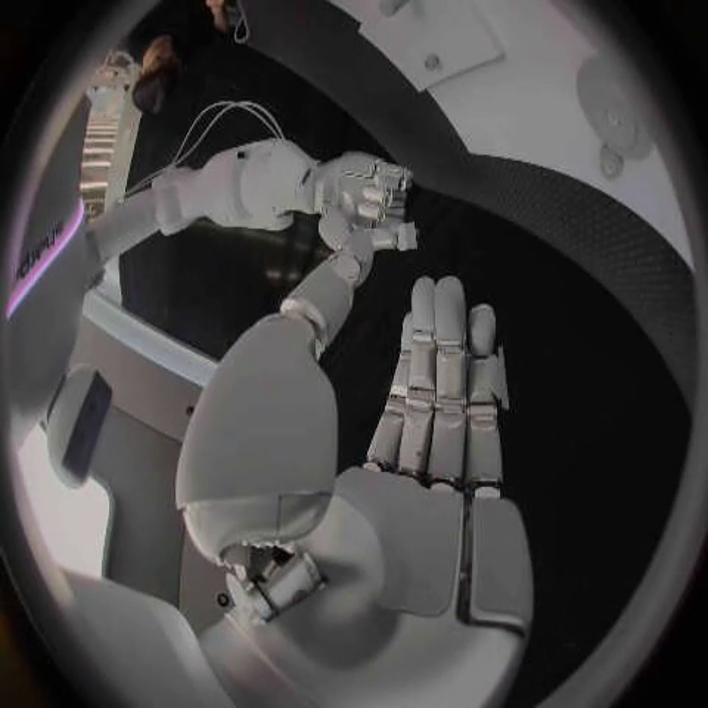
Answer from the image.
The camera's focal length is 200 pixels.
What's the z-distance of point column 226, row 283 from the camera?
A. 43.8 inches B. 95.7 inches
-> A
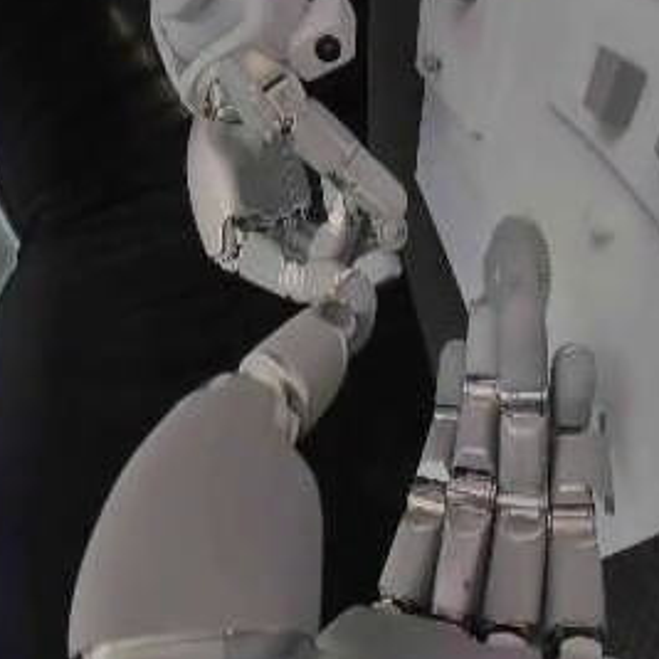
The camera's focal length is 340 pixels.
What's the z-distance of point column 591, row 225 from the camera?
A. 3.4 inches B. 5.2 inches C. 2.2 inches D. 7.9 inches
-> B
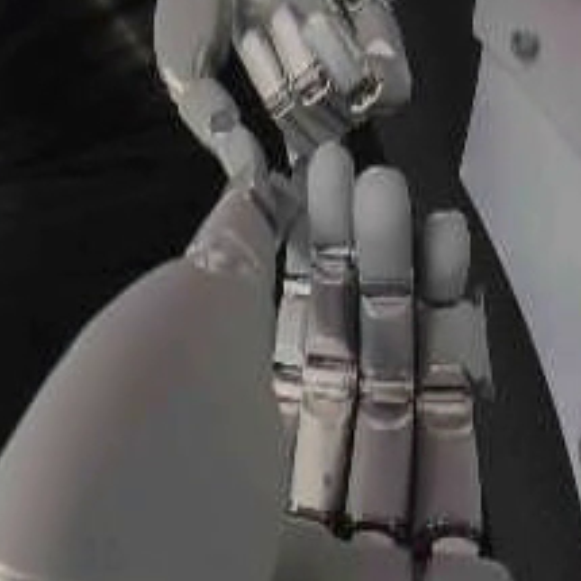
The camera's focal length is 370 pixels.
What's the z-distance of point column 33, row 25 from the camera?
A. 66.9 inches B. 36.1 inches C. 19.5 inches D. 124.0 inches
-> B
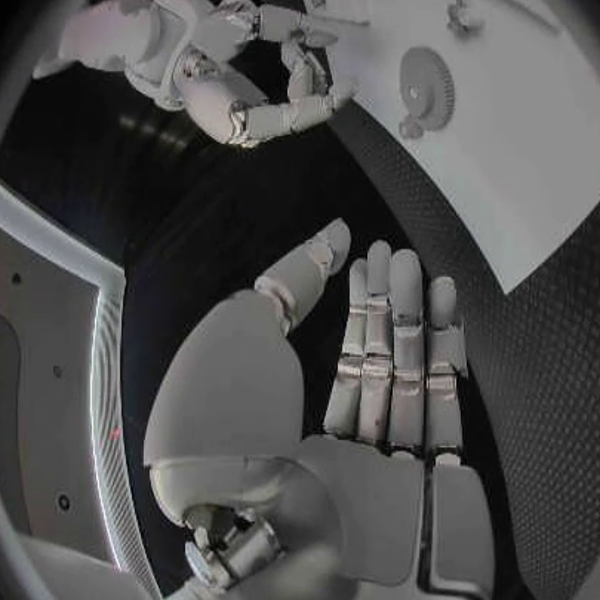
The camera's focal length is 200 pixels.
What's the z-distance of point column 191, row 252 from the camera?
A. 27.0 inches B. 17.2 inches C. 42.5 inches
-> C
